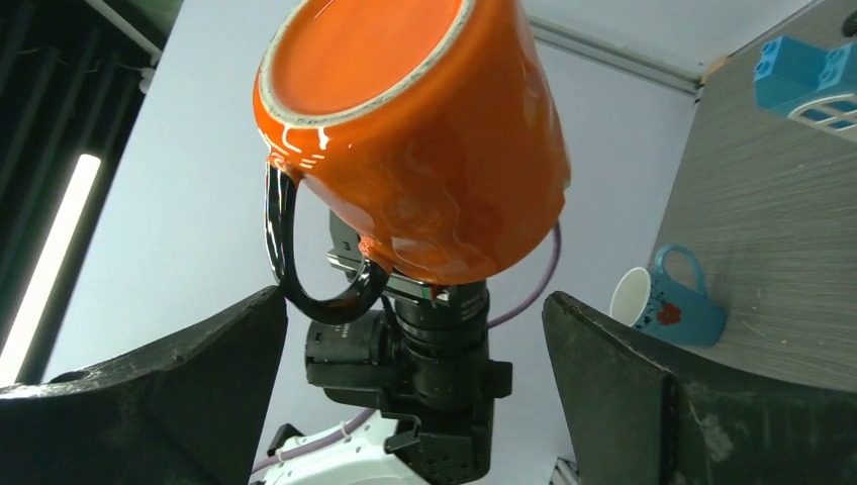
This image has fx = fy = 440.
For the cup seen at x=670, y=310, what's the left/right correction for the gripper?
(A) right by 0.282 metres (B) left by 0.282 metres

(A)

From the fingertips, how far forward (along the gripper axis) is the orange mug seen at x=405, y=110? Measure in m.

0.012 metres.

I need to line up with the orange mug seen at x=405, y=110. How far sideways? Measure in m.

Left by 0.001 metres.

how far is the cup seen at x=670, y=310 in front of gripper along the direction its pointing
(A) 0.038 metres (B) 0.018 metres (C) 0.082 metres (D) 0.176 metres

(D)

